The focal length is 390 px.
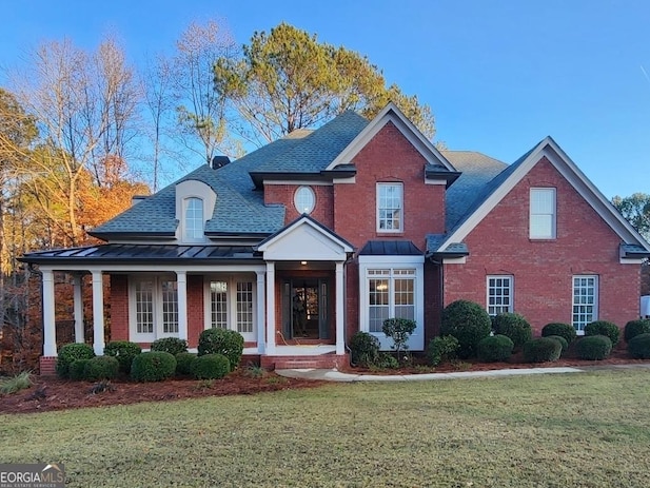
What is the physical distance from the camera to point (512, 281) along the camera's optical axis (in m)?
13.9

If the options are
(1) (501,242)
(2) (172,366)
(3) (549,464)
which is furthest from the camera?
(1) (501,242)

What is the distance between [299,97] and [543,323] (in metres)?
19.5

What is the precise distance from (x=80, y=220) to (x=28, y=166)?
3.65m

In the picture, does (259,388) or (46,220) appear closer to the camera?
(259,388)

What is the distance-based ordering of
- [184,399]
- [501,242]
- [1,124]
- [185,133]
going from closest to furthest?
[184,399] < [501,242] < [1,124] < [185,133]

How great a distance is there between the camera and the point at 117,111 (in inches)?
955

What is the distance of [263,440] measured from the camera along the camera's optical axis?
5.68m

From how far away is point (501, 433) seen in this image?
573cm

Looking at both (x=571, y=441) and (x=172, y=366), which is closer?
(x=571, y=441)

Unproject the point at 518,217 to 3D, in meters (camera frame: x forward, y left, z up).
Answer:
(13.94, -6.95, 0.94)

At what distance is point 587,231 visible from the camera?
14.0 metres

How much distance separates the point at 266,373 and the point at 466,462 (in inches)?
276

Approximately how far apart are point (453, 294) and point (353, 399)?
275 inches

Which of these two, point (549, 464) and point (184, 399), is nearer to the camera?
point (549, 464)

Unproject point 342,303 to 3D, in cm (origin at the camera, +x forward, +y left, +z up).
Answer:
(1203, -55, -182)

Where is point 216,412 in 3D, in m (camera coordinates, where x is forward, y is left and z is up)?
(7.27, 2.01, -3.13)

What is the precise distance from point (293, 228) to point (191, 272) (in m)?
3.89

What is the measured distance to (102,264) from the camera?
38.5 ft

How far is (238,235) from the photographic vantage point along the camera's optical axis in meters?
13.7

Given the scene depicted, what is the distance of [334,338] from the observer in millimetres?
14544

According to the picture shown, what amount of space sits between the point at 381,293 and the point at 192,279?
267 inches

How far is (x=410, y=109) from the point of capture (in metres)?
28.3
